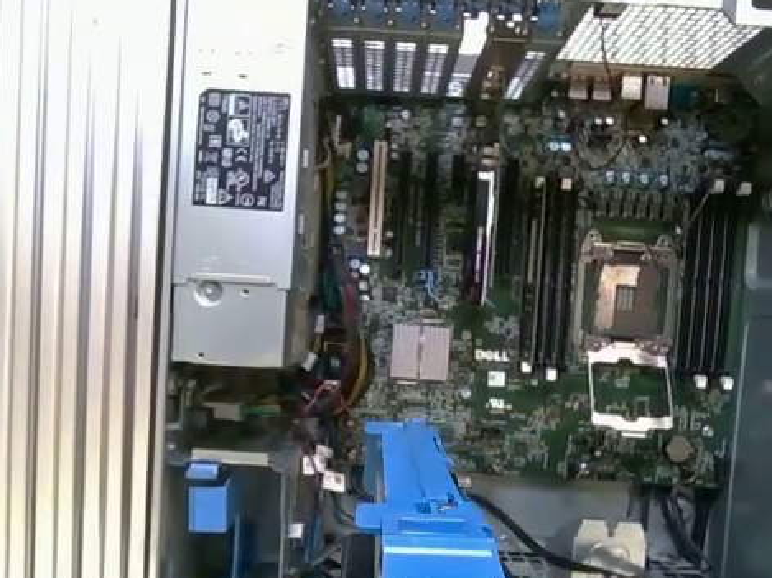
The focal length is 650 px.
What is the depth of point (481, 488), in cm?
52.5
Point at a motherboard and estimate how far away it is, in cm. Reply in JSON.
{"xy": [544, 254], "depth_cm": 50.4}
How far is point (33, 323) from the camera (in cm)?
54.3
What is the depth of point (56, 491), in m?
0.546
